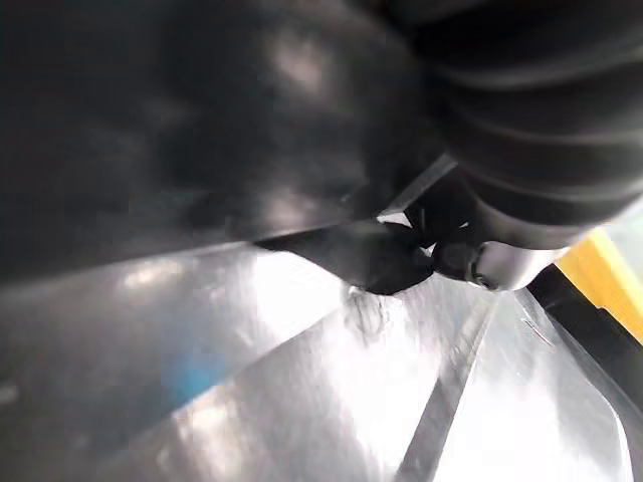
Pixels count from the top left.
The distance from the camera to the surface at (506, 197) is 84 millimetres.
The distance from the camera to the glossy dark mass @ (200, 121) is 67 millimetres.
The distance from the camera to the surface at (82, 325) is 62 millimetres.
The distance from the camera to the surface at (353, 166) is 92 millimetres.
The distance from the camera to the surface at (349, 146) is 89 millimetres.
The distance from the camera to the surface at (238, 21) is 48 millimetres.
